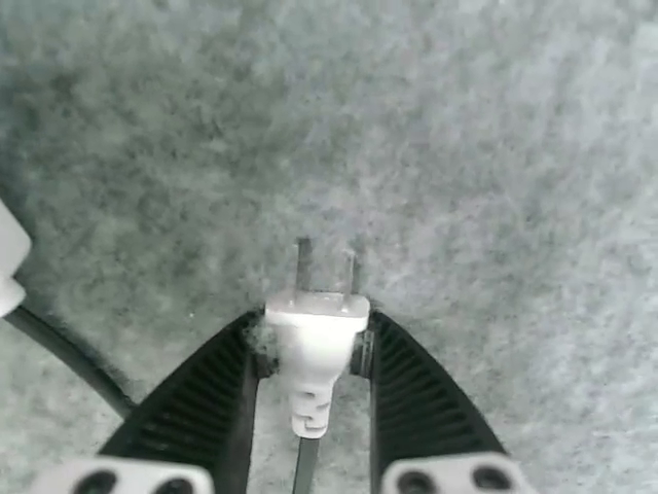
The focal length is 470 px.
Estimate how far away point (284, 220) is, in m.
0.116
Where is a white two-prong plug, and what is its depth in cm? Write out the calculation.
Location: (316, 324)
Edges: (267, 322), (351, 355)
Apparent size = √((351 − 267)² + (355 − 322)²) = 90 px
Physical size ≈ 2.3 cm
Distance = focal length × physical size ÷ apparent size = 470 × 2.3 ÷ 90 = 12.0 cm
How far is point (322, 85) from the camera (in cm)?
10.4
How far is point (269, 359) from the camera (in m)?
0.115
